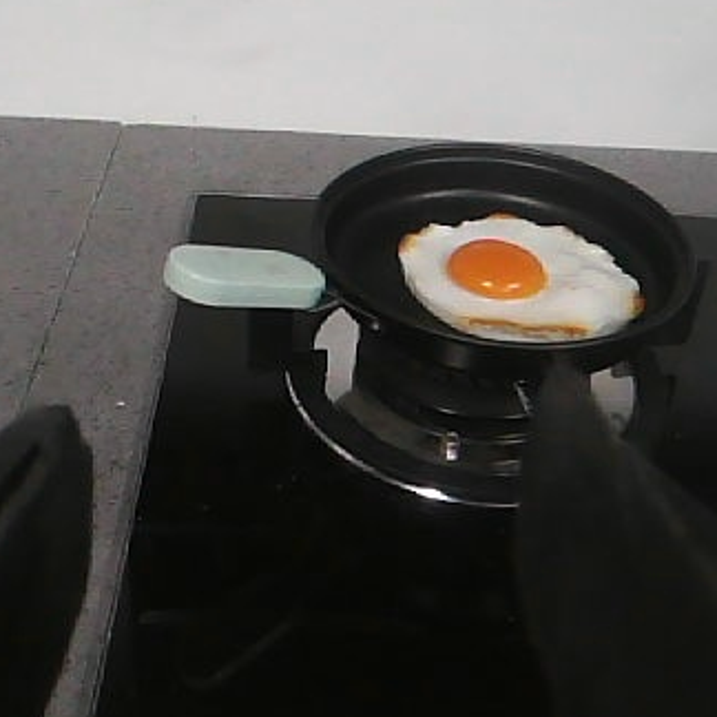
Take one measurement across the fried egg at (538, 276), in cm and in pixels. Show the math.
Real size: about 10.1 cm
Edge pixels: (406, 276), (631, 276)
Size in the image = 631 - 406 = 225 px
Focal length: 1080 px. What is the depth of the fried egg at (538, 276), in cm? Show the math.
Distance from the camera = focal length * real size / size in the image = 1080 * 10.1 / 225 = 48.5 cm
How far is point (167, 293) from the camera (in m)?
0.581
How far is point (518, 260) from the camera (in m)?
0.474
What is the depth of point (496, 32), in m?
0.716
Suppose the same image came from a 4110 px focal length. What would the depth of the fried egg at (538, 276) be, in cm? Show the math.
Distance from the camera = focal length * real size / size in the image = 4110 * 10.1 / 225 = 184.5 cm
